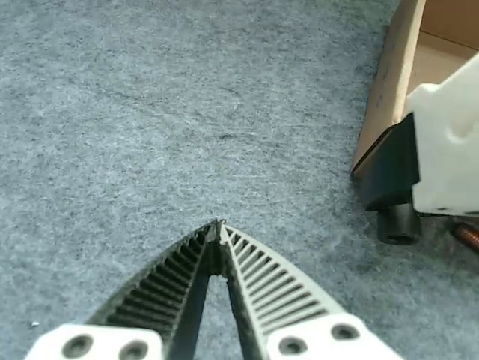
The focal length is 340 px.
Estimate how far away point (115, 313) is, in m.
0.081
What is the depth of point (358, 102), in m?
0.230
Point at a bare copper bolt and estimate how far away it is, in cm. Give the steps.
Pixel: (462, 232)
Edge pixels: (463, 242), (473, 227)
Apparent size = sqrt((473 - 463)**2 + (242 - 227)**2) = 18 px
True size ~ 1.0 cm
Depth = focal length * true size / apparent size = 340 * 1.0 / 18 = 18.9 cm
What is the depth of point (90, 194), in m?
0.185
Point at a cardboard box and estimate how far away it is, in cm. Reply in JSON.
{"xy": [432, 34], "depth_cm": 26.0}
